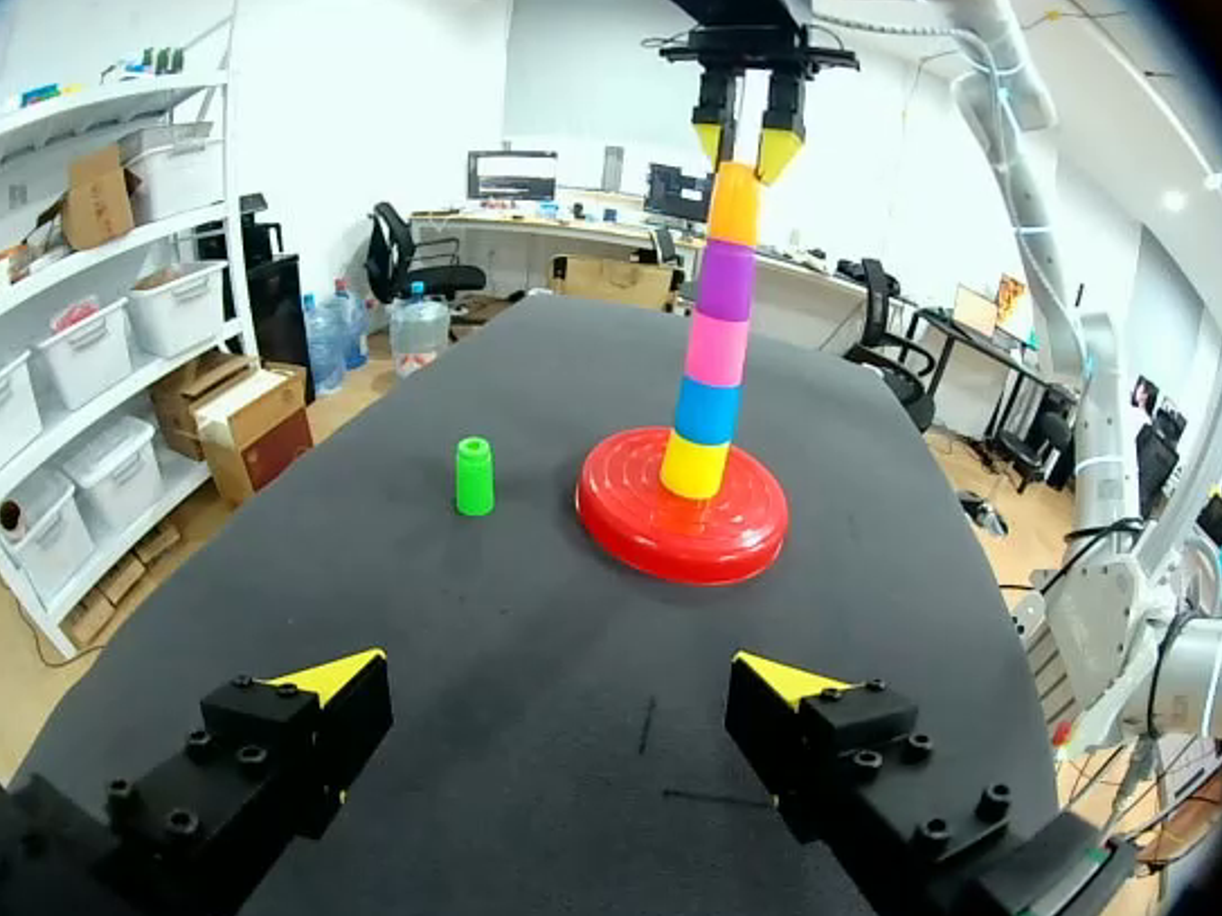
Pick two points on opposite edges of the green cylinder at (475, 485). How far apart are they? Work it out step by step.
True size ≈ 5.7 cm
Endpoints: (475, 437), (475, 514)
Size in pixels = 514 - 437 = 77 px
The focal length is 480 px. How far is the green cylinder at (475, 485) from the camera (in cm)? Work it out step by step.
Distance = focal length · true size / size in pixels = 480 · 5.7 / 77 = 35.5 cm
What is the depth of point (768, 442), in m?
0.499
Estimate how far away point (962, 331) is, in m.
1.748
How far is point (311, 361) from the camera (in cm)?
190.9
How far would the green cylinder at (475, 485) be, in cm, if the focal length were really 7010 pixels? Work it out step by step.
Distance = focal length · true size / size in pixels = 7010 · 5.7 / 77 = 518.9 cm
